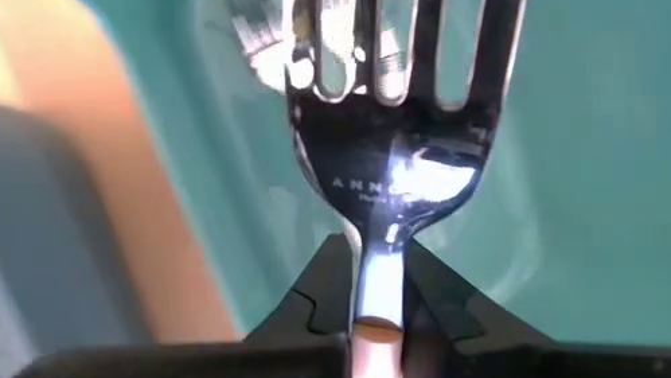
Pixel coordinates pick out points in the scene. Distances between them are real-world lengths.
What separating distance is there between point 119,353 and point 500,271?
252mm

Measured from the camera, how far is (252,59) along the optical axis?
224 millimetres

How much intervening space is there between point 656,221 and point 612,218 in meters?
0.025

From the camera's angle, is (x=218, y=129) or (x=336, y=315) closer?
(x=336, y=315)

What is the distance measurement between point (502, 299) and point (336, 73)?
0.727ft

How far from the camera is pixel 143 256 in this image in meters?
0.234

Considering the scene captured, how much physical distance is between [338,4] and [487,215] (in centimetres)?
20.3

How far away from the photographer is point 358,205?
0.081 meters

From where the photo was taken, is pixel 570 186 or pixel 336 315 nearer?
pixel 336 315

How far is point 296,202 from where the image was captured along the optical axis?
0.240 metres

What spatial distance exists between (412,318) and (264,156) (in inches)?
6.53

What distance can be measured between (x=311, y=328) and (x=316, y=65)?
45 millimetres

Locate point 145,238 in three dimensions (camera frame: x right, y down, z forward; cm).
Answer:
(-10.2, 2.7, 23.3)

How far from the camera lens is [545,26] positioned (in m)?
0.202

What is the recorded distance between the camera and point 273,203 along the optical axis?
0.239m

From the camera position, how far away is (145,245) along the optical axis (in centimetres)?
23.4

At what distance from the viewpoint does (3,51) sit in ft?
0.686

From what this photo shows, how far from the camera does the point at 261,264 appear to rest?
24.2 cm

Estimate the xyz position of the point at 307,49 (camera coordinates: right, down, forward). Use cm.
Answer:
(-0.5, -2.5, 7.7)

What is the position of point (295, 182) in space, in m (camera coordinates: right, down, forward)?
(-0.022, -0.004, 0.238)

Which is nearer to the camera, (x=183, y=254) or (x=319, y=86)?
(x=319, y=86)
